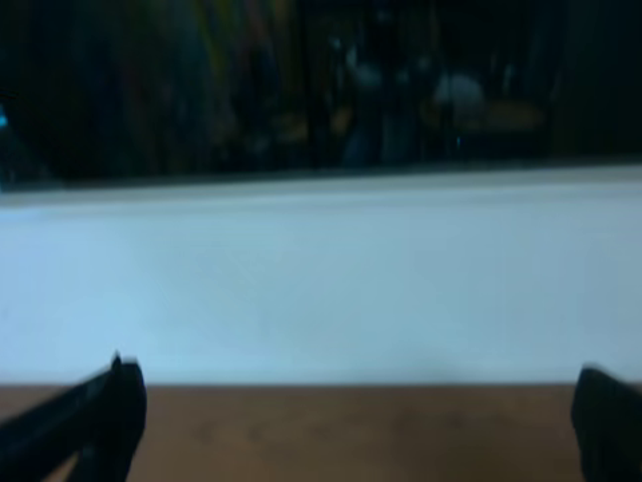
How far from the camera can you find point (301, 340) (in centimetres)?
74.4

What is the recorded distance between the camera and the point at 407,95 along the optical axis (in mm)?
801

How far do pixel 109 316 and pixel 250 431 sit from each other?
32.0 cm

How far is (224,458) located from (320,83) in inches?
26.23

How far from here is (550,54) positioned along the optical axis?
0.733m

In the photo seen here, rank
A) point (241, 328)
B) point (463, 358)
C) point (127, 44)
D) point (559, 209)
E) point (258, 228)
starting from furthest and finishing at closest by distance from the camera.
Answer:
point (127, 44) > point (241, 328) > point (463, 358) > point (258, 228) > point (559, 209)

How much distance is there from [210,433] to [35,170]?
23.20 inches

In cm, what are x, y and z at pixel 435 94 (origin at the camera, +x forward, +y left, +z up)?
(79.2, -21.4, 27.3)

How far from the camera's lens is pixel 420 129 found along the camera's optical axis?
2.691 feet

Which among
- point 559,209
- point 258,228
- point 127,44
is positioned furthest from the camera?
point 127,44

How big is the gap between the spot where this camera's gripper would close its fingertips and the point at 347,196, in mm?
539

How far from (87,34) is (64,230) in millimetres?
398

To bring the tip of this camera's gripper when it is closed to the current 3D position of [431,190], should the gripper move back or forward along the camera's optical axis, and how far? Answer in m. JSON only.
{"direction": "forward", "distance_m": 0.508}

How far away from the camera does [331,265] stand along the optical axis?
67.0 centimetres

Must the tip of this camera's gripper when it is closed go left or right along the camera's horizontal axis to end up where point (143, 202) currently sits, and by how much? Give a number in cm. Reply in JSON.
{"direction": "left", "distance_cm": 27.5}

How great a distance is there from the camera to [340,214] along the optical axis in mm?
634

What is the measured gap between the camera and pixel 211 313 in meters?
0.750

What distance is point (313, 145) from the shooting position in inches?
34.14

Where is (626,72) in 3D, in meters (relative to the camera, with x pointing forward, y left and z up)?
(0.717, -0.541, 0.297)

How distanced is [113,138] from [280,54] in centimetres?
39.6

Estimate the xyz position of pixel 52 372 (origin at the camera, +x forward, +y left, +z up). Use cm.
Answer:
(88.1, 51.6, -25.5)

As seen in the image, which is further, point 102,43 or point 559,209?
point 102,43

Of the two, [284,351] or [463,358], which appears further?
[284,351]

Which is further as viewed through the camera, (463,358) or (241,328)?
(241,328)

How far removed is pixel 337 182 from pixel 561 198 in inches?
12.37

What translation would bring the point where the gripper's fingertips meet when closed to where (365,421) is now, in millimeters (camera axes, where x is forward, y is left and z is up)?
(619, -68, -263)

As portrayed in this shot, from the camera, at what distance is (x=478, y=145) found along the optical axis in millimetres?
812
